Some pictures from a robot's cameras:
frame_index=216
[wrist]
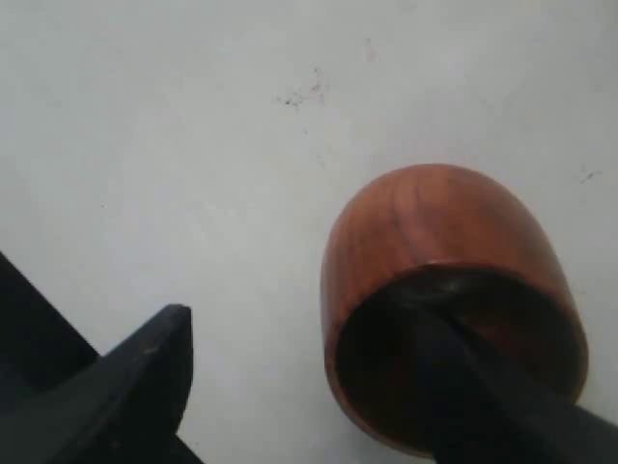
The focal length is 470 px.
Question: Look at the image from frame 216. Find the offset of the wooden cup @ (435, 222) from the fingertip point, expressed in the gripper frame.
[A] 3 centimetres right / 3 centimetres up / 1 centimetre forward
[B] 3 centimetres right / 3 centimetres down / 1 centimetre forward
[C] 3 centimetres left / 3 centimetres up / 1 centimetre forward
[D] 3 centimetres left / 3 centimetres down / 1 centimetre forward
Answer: A

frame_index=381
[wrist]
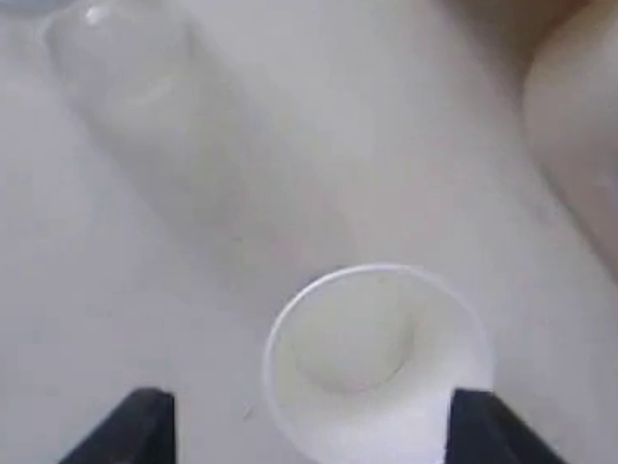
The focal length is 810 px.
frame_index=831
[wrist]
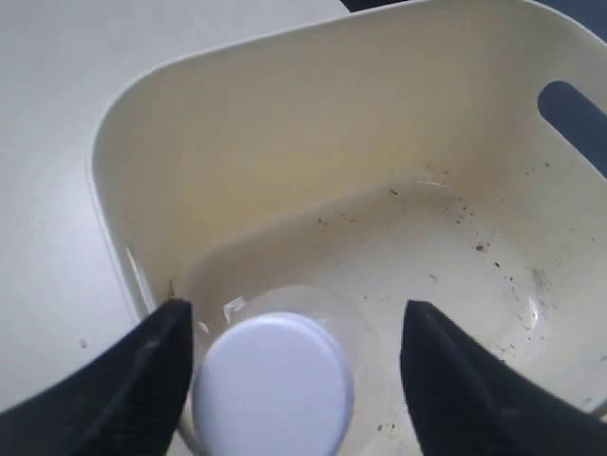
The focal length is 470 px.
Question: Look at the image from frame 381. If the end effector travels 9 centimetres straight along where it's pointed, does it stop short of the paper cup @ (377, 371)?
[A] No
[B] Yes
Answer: B

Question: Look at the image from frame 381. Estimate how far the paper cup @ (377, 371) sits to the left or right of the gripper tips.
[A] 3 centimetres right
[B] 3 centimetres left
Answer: A

